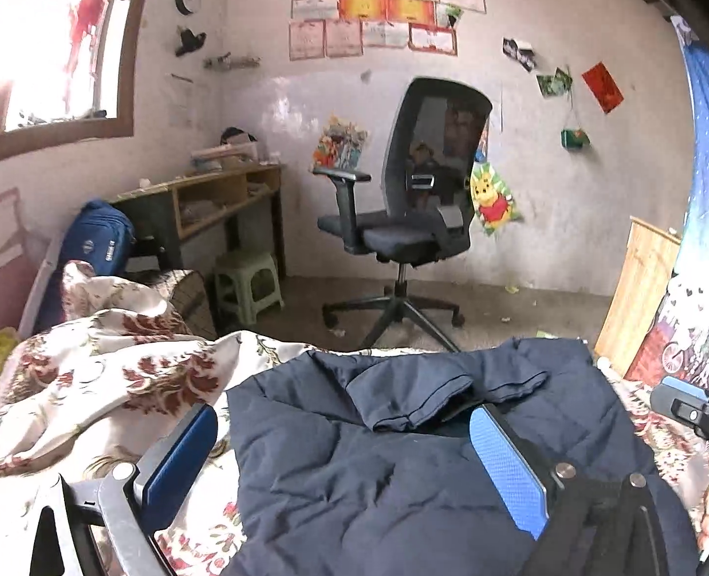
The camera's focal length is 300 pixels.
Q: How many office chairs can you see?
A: There is one office chair.
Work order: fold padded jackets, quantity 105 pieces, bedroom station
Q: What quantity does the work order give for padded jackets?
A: 105 pieces
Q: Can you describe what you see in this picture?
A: A dark navy padded garment lies on a floral bedspread in front of gripper jaws with blue pads, with a black office chair, a wooden desk and a wall of pinned papers behind it.
Q: What is the distance between the camera and the green plastic stool at pixel column 248, row 285?
A: Around 135.7 cm.
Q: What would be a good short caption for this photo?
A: Padded garment on a floral bed
